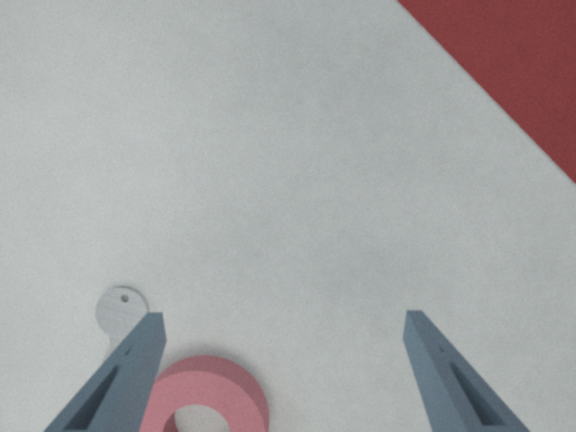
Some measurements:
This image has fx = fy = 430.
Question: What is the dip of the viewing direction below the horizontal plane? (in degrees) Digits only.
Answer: 86

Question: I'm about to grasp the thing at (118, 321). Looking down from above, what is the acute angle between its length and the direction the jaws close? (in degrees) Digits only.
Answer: 89

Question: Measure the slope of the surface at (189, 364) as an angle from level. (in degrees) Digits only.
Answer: 90

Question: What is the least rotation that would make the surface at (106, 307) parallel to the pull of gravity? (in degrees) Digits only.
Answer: 90

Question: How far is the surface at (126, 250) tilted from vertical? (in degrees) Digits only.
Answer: 90

